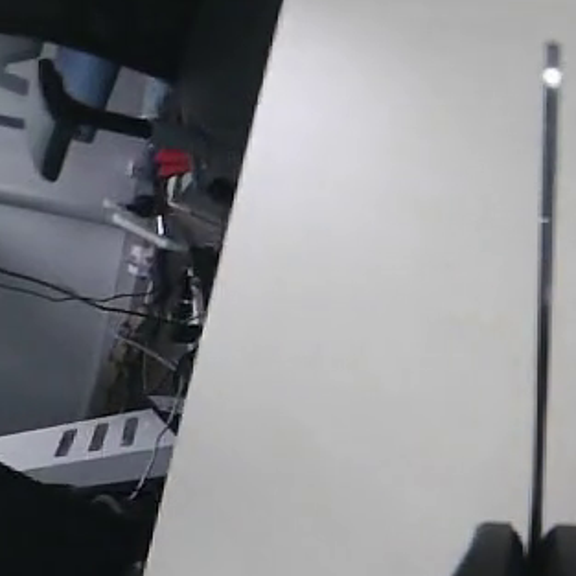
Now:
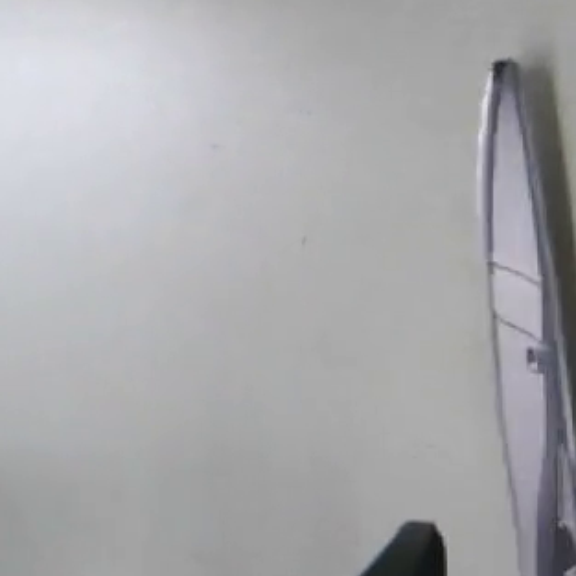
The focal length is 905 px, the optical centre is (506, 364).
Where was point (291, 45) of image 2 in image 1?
out of view
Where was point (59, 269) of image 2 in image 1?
[425, 234]
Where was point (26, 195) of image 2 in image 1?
[393, 172]
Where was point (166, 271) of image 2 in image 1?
out of view
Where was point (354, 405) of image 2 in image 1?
out of view
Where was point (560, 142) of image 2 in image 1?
out of view
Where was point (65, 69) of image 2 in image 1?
[481, 71]
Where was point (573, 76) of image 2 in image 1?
out of view
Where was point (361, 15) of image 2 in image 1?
out of view
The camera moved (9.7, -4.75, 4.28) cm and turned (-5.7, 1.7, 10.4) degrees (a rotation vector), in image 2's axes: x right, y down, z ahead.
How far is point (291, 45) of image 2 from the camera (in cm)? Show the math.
Same point in image 1: out of view, so can't triangulate
Depth ≈ 18.6 cm
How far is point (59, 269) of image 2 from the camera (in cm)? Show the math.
Same point in image 1: (425, 234)
Lens distortion: small
With the camera's turn undone = (425, 234) rotated by (5.7, -1.7, -10.4) degrees = (365, 160)
Disparity in x = 365 − 59 = 306 px
Pixels from centre = 365 − 506 = -141 px
Depth = (focal length × move right − pixels from centre × move ahead) ÷ disparity = (905 × 9.7 − (-141) × 4.28) ÷ 306 = (8778.5 − (-603.48)) ÷ 306 = 9381.98 ÷ 306 = 30.7 cm
